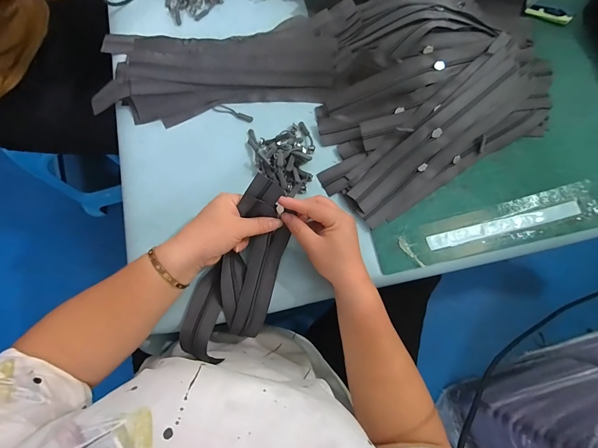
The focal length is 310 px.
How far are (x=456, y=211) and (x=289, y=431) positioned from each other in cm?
34.1

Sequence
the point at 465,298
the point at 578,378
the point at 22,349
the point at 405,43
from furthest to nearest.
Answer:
the point at 465,298 → the point at 578,378 → the point at 405,43 → the point at 22,349

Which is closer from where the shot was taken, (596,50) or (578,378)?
(596,50)

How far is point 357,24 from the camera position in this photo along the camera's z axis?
1.489 ft

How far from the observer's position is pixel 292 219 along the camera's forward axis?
379 millimetres

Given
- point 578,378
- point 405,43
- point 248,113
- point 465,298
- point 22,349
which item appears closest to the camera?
point 22,349

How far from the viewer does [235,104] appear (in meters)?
0.480

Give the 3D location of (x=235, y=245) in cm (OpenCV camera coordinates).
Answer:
(-7.6, 2.6, 37.2)

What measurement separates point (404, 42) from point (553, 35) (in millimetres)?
282

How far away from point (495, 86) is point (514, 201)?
15.7 cm

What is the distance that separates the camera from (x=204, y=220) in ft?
1.171

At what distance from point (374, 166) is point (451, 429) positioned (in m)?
1.029

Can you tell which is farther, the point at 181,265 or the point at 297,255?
the point at 297,255

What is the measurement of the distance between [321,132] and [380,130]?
8.3 cm

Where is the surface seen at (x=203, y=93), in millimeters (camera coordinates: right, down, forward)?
(-146, -198, 472)

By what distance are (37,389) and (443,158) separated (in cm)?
51.1

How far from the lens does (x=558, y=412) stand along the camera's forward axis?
746 millimetres

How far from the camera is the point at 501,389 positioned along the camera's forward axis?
0.899 metres

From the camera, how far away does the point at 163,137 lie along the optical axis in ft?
1.510

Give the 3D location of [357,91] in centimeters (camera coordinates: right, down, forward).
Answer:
(8.4, -19.0, 44.5)

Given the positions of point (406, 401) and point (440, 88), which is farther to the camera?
point (440, 88)

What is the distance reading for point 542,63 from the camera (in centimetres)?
45.8

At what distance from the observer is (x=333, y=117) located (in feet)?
1.497
